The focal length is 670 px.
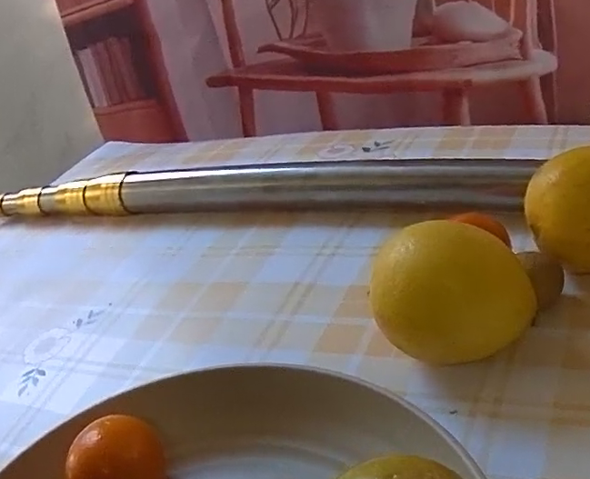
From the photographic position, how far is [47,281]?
1.435 ft

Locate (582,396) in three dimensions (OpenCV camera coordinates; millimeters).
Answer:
(105, 56, 229)

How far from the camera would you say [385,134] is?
0.51 m

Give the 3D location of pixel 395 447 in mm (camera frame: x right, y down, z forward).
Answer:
(32, 67, 212)

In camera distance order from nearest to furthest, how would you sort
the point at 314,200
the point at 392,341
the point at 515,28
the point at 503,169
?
the point at 392,341, the point at 503,169, the point at 314,200, the point at 515,28

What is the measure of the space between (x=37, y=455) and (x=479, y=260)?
0.18m

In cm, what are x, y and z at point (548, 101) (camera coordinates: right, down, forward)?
(28.3, -16.6, 73.5)

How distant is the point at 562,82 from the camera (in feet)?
2.35

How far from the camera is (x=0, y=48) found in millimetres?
1234

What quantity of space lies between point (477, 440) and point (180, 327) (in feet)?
0.56

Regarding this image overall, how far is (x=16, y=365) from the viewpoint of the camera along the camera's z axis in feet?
1.18

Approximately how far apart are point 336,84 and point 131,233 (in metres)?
0.48

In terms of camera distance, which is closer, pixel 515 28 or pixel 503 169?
pixel 503 169

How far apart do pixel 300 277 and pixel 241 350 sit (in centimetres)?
5.8

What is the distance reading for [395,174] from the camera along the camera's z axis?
0.38 meters

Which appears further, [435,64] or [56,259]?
[435,64]

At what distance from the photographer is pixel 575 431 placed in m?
0.22

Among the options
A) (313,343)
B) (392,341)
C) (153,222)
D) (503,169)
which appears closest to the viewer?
(392,341)

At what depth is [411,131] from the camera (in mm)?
507

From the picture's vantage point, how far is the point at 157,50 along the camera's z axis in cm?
97.2

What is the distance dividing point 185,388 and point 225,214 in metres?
0.20

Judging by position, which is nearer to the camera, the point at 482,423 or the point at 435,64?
the point at 482,423

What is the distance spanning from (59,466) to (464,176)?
24.5 cm
